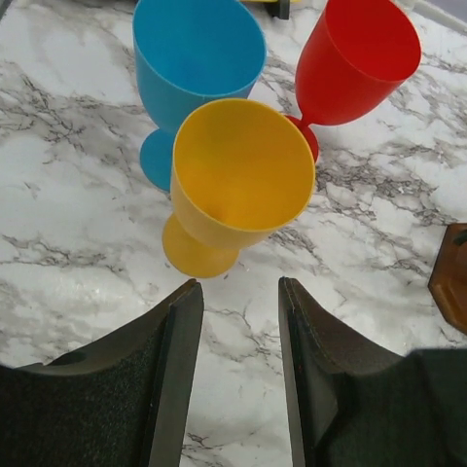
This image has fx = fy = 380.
Relative to the red plastic goblet at (362, 51), is the camera's pointing error a rightward one? Format: JSON

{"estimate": "no"}

Which way, leftward or rightward in the camera's view, must the blue plastic goblet at (199, 49) be slid to knock into the red plastic goblet at (362, 51)? Format: JSON

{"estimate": "rightward"}

